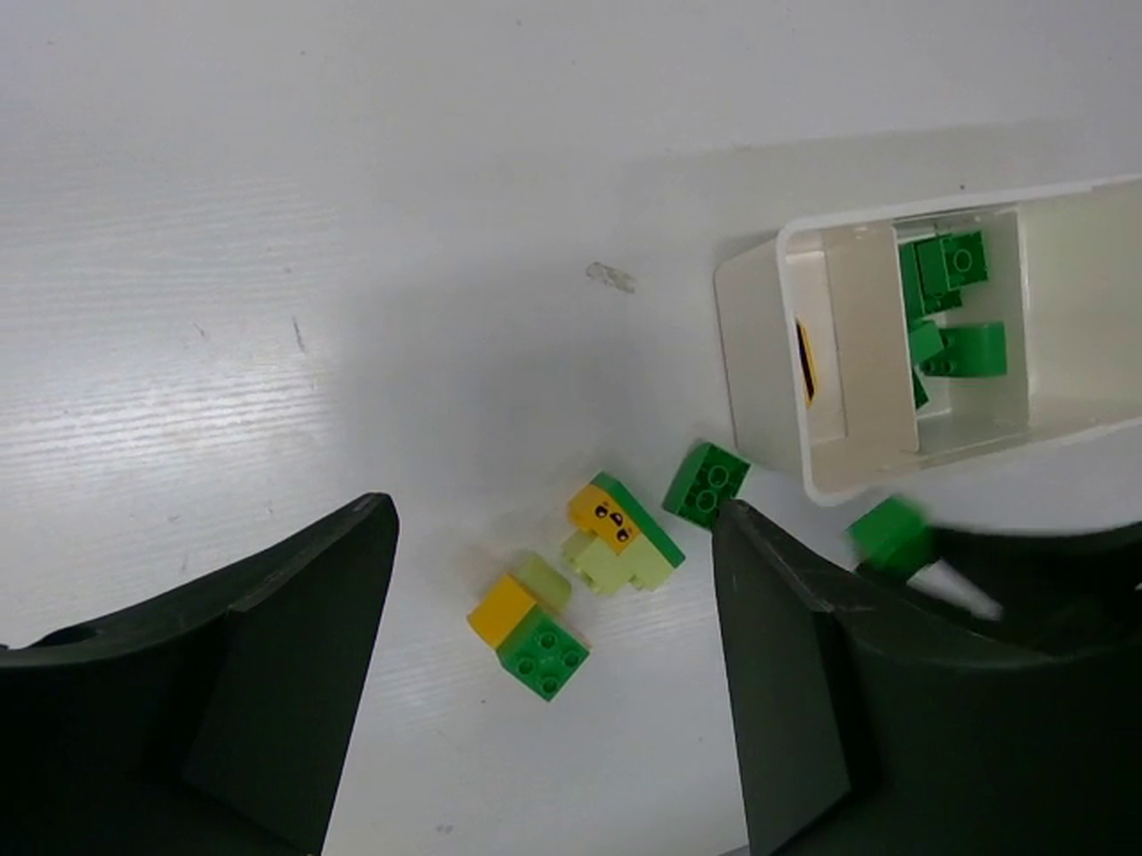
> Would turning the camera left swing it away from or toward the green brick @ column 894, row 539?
Away from
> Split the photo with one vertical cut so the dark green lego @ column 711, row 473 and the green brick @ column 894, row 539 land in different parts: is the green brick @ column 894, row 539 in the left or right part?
Right
